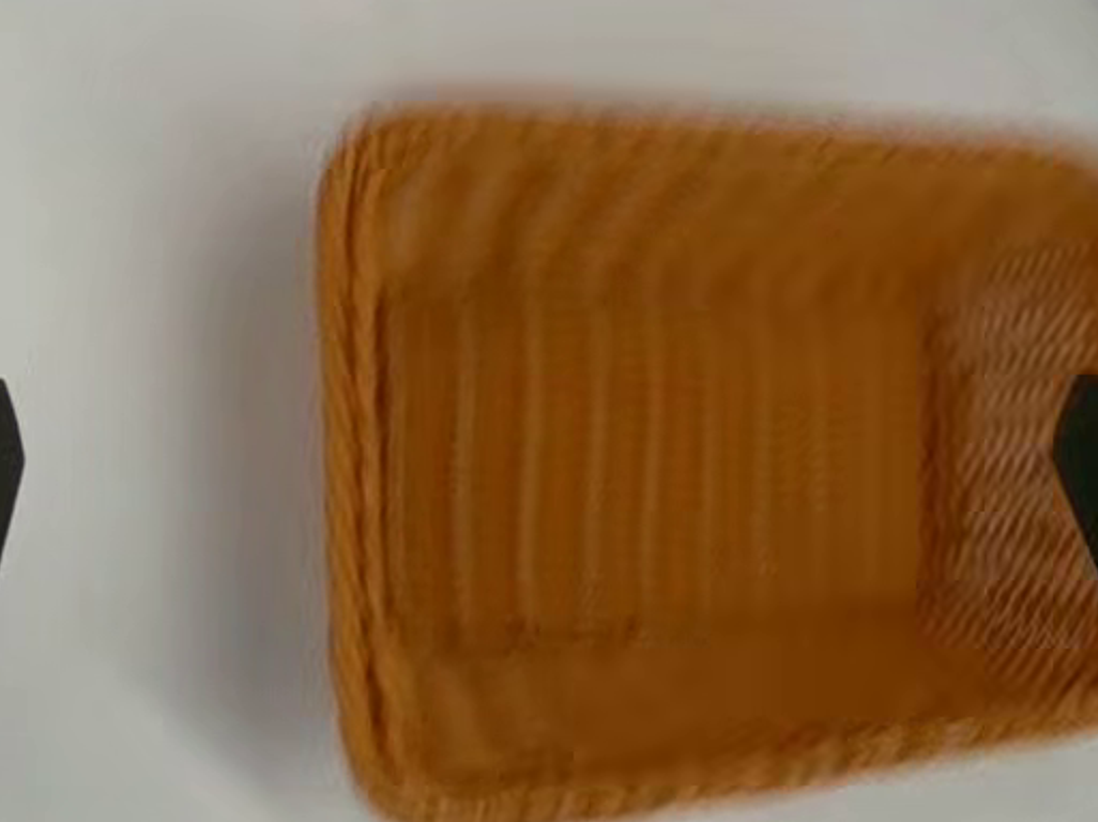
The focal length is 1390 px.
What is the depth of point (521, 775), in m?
0.39
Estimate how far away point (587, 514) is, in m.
0.49
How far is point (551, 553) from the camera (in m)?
0.48
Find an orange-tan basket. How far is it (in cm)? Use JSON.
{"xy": [713, 461], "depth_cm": 50.9}
